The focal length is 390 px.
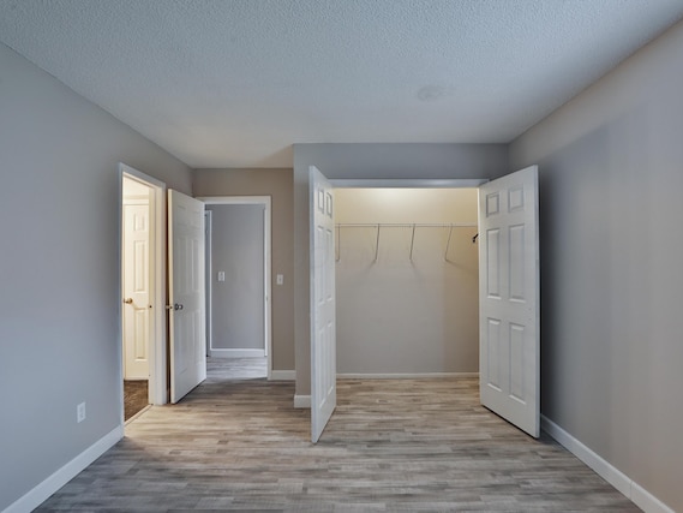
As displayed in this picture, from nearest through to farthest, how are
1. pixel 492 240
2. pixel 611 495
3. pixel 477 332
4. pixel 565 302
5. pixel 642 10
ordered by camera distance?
pixel 642 10
pixel 611 495
pixel 565 302
pixel 492 240
pixel 477 332

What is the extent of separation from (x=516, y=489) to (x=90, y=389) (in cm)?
267

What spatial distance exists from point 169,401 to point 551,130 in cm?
395

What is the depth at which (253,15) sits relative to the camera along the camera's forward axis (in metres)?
1.67

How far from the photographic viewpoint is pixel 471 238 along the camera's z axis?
14.3ft

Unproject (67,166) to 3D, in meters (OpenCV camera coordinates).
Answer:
(-1.64, -0.54, 2.34)

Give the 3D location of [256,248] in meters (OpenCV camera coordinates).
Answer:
(-1.19, -0.12, 5.46)

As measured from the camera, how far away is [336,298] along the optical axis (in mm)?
4375

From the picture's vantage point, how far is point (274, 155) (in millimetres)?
3877

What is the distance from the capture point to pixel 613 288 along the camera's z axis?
223 cm

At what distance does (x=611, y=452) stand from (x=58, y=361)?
3.22 meters

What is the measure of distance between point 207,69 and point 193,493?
235 centimetres

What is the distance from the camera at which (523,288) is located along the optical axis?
290cm

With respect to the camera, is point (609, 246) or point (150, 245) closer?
point (609, 246)

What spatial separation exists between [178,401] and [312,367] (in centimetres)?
166

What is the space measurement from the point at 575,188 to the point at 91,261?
127 inches

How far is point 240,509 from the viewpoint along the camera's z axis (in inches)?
80.0

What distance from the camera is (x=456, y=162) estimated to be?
3.57m

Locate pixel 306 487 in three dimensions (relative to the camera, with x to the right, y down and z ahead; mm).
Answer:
(-200, 1320, 2244)

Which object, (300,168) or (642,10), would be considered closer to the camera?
(642,10)

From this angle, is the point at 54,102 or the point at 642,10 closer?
the point at 642,10

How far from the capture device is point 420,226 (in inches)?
171

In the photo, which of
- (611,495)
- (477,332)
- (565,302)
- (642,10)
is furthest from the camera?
(477,332)
